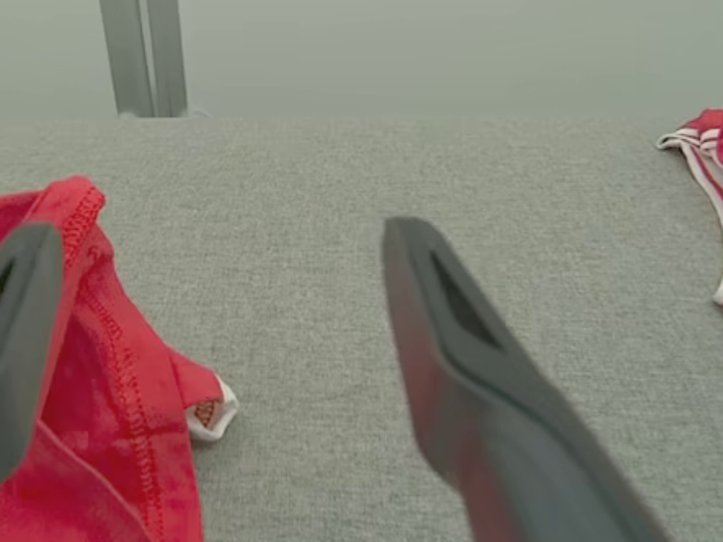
Seen from the camera, the spot at pixel (x=271, y=309) lies at a depth of 32.3 centimeters.
In camera coordinates, the spot at pixel (x=348, y=95) has a depth of 80.1 centimeters.
A straight line from the spot at pixel (x=653, y=413) to the spot at pixel (x=271, y=309) would be 13.5 centimeters long.
Straight-line distance, the spot at pixel (x=253, y=252) to the spot at pixel (x=356, y=283): 4.8 centimeters.
The depth of the spot at pixel (x=356, y=283) is 33.9 centimeters.
